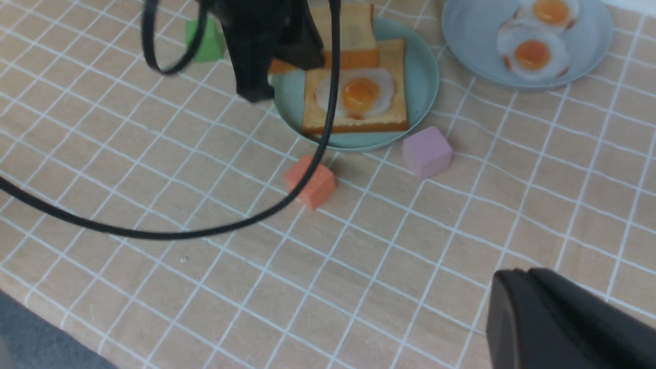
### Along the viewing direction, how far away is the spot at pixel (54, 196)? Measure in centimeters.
approximately 52.5 cm

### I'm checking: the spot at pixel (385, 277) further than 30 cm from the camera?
yes

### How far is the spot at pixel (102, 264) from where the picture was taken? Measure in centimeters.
approximately 48.3 cm

